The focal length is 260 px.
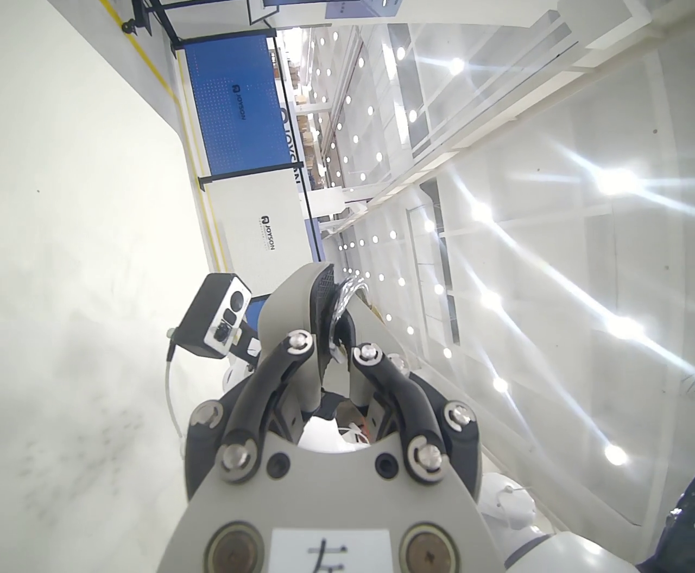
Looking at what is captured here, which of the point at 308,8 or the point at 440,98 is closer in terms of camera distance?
the point at 308,8

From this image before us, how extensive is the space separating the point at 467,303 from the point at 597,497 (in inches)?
197.71

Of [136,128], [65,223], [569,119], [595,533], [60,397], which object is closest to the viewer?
[60,397]

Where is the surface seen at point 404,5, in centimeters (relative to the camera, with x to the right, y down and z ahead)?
(73.7, -309.4, 261.1)

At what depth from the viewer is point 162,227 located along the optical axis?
0.407 metres

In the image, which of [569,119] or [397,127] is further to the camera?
[397,127]

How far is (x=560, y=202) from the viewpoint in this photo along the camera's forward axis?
4688 millimetres

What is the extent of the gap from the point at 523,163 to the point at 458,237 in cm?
225.1

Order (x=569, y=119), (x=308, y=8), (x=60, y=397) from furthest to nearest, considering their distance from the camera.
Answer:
1. (x=569, y=119)
2. (x=308, y=8)
3. (x=60, y=397)

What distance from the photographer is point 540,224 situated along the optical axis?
5.142m

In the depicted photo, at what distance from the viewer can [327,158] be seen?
8567mm

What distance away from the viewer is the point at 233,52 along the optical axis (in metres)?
2.646

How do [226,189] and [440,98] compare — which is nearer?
[226,189]

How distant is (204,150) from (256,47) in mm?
1248

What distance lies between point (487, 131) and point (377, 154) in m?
3.083

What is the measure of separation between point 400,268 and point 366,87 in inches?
215.80

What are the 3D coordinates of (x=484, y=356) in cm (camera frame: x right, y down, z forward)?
(392.1, 183.2, 680.5)

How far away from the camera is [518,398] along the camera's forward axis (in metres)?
6.208

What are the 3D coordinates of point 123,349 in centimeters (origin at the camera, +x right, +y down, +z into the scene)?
(-22.9, 6.6, 26.7)

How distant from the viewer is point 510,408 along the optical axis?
21.050ft

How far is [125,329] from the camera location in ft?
0.912

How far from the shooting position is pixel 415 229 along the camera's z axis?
775.8 cm

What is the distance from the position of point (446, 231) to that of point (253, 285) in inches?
234.49
